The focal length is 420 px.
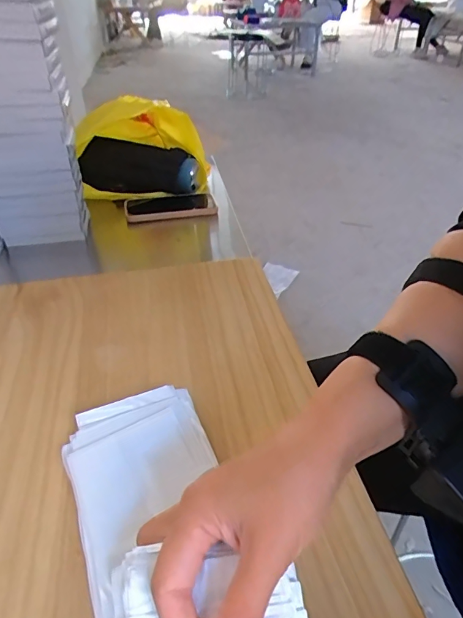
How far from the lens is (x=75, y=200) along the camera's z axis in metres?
0.671

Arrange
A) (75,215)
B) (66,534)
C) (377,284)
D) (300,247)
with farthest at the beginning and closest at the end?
(300,247) > (377,284) > (75,215) > (66,534)

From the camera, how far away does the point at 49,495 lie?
29.8 centimetres

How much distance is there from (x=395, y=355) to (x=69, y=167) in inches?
22.55

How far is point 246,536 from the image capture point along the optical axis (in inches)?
7.73

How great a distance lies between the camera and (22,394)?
375 millimetres

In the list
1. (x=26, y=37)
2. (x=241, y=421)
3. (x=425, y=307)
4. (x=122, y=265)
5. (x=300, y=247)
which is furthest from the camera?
(x=300, y=247)

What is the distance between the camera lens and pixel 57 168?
625 mm

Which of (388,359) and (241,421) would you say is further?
(241,421)

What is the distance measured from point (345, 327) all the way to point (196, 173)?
25.44 inches

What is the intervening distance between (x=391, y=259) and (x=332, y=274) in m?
0.231

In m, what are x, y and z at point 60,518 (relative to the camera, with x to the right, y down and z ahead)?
(-0.114, 0.140, 0.283)

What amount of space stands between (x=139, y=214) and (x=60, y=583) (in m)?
0.614

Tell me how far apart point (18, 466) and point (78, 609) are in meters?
0.115

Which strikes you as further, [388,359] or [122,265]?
[122,265]

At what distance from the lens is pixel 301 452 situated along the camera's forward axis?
20.7 centimetres

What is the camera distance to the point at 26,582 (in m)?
0.252

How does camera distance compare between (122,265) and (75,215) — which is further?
(122,265)

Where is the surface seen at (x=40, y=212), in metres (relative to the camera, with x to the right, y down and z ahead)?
(-0.301, -0.152, 0.668)

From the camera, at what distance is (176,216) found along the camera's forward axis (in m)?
0.776

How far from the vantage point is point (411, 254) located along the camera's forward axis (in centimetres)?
149.9

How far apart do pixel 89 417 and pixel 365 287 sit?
121.2 cm

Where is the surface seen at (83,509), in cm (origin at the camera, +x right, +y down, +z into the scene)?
(-9.5, 12.9, 27.3)
